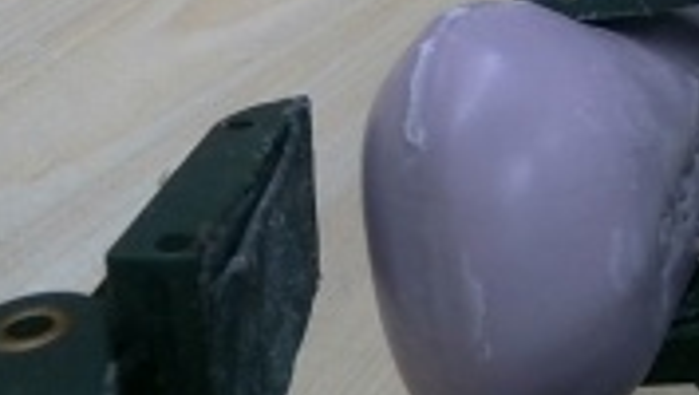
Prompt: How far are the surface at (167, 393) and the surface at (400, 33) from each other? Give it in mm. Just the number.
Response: 204

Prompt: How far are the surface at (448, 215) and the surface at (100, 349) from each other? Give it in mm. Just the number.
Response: 32

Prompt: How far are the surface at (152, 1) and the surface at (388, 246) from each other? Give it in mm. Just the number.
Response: 186

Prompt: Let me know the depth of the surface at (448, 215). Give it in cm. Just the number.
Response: 8.1

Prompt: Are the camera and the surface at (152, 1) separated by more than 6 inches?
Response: Yes.

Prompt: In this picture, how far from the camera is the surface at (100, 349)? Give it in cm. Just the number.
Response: 7.0

